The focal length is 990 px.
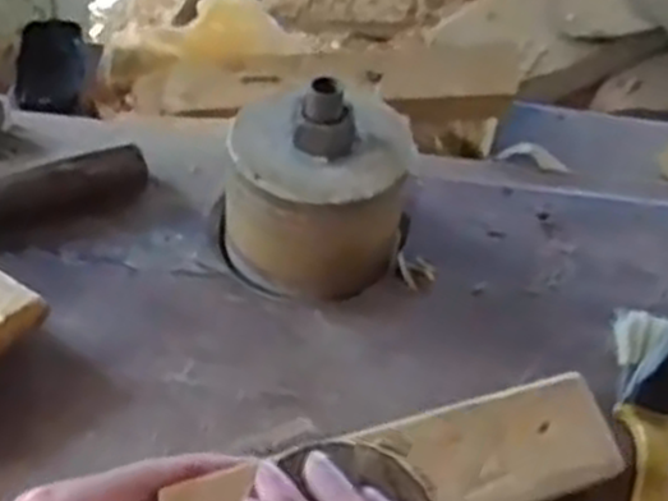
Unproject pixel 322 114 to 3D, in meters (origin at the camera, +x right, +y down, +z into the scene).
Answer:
(-0.008, -0.071, 0.541)

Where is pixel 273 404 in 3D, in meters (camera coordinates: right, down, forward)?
(-0.032, 0.082, 0.518)

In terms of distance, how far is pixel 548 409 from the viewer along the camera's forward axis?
0.47 m

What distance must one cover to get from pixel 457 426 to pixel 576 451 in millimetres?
57

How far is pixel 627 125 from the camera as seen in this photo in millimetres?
863

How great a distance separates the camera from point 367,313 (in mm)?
571

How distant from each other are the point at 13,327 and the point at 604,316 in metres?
0.33

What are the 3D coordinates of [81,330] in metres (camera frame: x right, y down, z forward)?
(-0.142, 0.044, 0.539)

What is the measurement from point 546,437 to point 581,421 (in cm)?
2.0

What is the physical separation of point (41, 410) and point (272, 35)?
0.40m

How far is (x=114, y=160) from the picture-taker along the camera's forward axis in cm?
59.9

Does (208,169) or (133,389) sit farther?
(208,169)

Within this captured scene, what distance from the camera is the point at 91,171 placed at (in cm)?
59.7

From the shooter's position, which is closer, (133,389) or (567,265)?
(133,389)

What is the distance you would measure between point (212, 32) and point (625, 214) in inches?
14.18

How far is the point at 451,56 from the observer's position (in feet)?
2.58

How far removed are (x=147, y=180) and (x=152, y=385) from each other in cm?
15.0

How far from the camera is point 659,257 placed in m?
0.61

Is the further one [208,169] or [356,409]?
[208,169]

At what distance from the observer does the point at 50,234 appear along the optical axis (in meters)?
0.58

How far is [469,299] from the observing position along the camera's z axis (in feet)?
1.92
